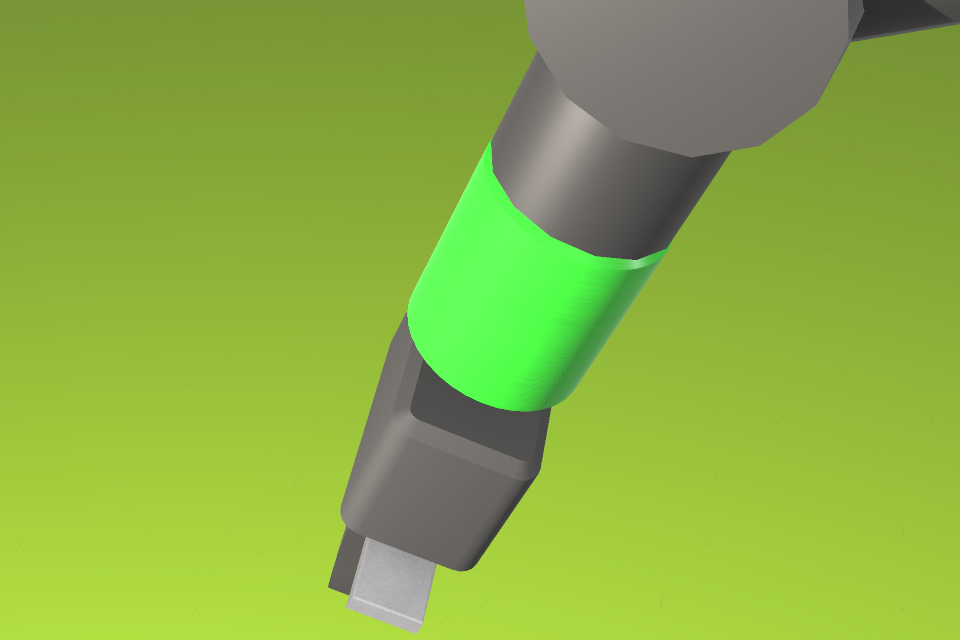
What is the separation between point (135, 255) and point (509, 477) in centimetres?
180.3

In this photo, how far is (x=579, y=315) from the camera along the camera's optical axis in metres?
0.34

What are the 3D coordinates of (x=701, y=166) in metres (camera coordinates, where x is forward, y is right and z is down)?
(0.310, 0.048, -0.033)

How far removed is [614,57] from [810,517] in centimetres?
149.9

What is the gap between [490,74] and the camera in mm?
2588

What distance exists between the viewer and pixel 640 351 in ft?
6.40

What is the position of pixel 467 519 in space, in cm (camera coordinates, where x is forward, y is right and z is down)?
(37.0, -0.3, 5.1)

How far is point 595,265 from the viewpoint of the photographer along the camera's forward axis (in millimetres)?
326

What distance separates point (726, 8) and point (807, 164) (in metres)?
2.18

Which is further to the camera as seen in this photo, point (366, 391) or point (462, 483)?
point (366, 391)

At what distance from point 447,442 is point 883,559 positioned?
4.609 ft

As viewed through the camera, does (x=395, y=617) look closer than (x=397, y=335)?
Yes

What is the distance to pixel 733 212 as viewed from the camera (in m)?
2.25

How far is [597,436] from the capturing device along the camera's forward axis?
1.81 m

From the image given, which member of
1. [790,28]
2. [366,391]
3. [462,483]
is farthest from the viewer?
[366,391]

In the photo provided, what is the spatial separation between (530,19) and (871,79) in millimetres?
2486

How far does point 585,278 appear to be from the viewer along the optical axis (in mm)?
329

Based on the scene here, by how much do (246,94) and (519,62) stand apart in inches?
19.79

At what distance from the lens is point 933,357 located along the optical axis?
1.97 metres

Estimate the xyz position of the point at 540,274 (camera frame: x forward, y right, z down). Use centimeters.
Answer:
(33.0, 1.4, -1.0)

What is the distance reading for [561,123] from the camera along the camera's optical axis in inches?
12.10

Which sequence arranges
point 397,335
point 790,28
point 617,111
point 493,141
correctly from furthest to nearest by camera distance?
1. point 397,335
2. point 493,141
3. point 617,111
4. point 790,28

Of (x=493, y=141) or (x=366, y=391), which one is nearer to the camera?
(x=493, y=141)
